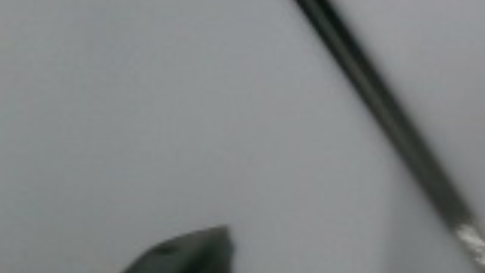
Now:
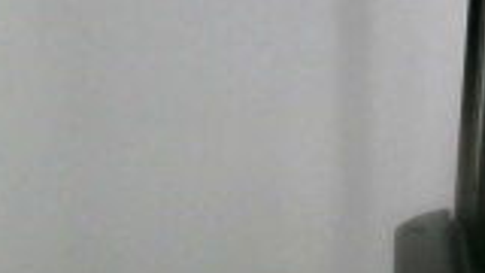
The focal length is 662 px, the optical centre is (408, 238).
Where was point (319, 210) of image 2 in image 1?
out of view
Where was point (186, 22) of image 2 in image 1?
out of view
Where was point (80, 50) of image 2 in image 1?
out of view
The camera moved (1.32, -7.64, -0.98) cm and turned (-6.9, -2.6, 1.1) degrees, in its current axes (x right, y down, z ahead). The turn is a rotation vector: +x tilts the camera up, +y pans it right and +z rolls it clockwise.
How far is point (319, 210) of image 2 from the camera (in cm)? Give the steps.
Same point in image 1: out of view, so can't triangulate
Depth ≈ 16.5 cm
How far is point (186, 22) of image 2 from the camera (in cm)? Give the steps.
Same point in image 1: out of view, so can't triangulate
Depth ≈ 16.0 cm
